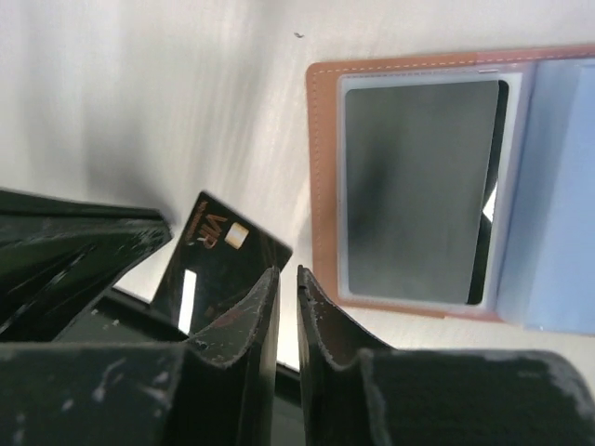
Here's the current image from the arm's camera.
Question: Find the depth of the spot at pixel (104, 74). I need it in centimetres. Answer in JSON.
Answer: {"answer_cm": 16.9}

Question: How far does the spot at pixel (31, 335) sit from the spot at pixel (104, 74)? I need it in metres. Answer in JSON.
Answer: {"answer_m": 0.121}

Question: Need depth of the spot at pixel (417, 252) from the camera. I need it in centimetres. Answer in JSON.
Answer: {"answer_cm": 14.6}

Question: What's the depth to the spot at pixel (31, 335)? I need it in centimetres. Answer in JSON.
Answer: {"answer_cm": 15.3}

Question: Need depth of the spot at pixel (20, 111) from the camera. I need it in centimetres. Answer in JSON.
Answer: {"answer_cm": 19.1}

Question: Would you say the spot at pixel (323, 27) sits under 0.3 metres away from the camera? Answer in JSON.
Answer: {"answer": true}

